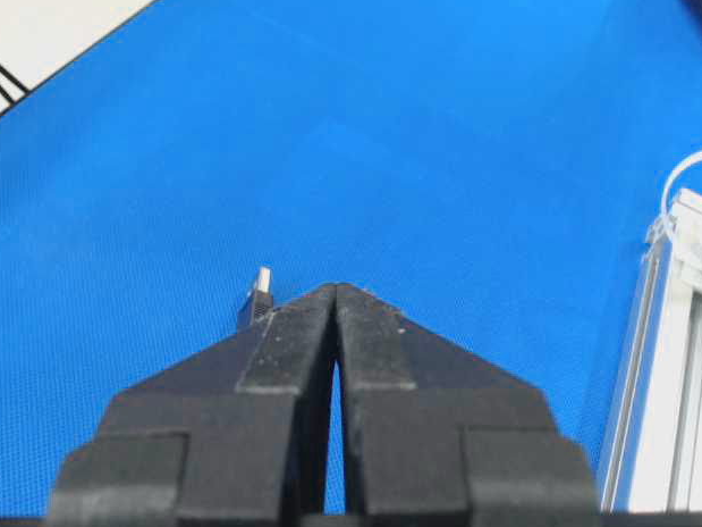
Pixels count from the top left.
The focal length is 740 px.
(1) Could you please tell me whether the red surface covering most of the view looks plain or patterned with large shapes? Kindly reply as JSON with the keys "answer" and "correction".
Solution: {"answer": "plain", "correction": "The surface is blue, not red."}
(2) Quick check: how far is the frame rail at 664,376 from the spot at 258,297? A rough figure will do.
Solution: 15 centimeters
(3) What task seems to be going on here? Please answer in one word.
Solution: Grasping
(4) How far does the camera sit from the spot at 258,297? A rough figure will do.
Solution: 26 centimeters
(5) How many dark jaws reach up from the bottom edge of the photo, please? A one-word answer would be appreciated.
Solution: Two
